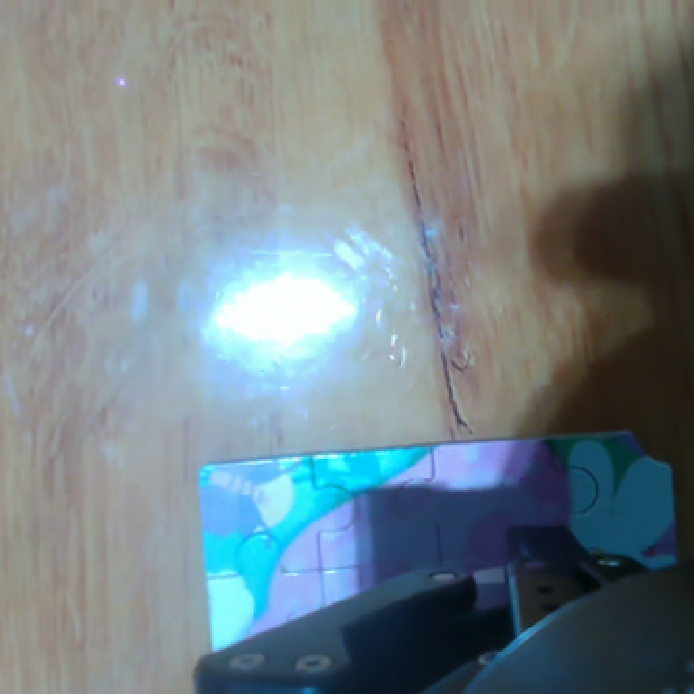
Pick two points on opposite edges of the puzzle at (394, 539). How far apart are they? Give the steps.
Real size ≈ 12.0 cm
Opposite edges: (206, 557), (673, 514)
Size in the image = √((673 - 206)² + (557 - 514)²) = 469 px
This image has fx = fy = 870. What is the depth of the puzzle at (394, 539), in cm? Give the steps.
Depth = focal length × real size / size in the image = 870 × 12.0 / 469 = 22.3 cm
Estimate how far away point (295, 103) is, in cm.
22.1
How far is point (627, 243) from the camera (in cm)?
22.1
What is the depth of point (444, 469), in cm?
22.4
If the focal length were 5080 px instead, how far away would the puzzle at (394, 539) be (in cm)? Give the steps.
Depth = focal length × real size / size in the image = 5080 × 12.0 / 469 = 130.0 cm
